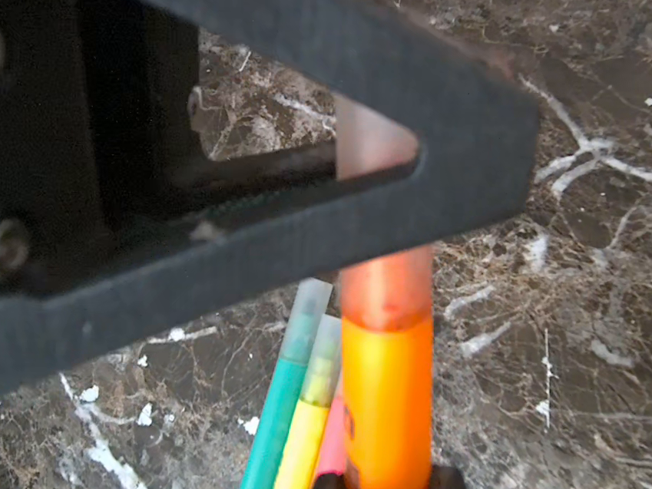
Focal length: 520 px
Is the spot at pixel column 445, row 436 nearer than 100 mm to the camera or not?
nope
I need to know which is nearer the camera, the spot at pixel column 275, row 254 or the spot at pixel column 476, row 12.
the spot at pixel column 275, row 254
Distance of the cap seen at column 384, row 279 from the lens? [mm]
78 mm
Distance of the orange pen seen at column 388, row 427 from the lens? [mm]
82 mm
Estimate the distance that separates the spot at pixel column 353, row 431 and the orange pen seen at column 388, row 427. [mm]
6 mm
